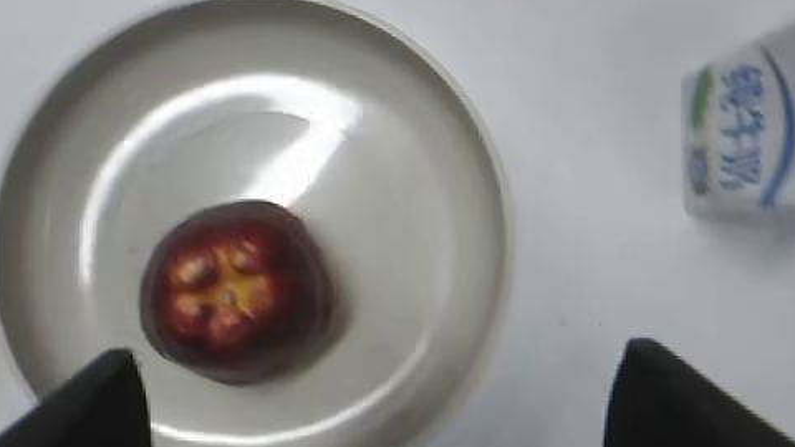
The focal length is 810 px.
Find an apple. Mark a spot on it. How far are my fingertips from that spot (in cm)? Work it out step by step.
Where the fingertips would meet: at (385, 413), depth ≈ 12.1 cm
Apple: at (234, 288), depth ≈ 27.9 cm
Forward = object depth - fingertip depth = 27.9 - 12.1 = 15.8 cm
Right of the fingertips ≈ -5.3 cm
Down from the fingertips ≈ -1.0 cm
Distance = √(forward² + right² + down²) = √(15.8² + (-5.3)² + (-1.0)²) = 16.7 cm
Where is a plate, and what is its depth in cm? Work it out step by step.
Location: (431, 123)
Edges: (56, 84), (454, 403)
Size in pixels = √((454 - 56)² + (403 - 84)²) = 510 px
Real size ≈ 19.9 cm
Distance from the camera = focal length × real size / size in pixels = 810 × 19.9 / 510 = 31.6 cm
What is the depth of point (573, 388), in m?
0.33
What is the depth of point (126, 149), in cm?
33.7
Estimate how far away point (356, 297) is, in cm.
33.1
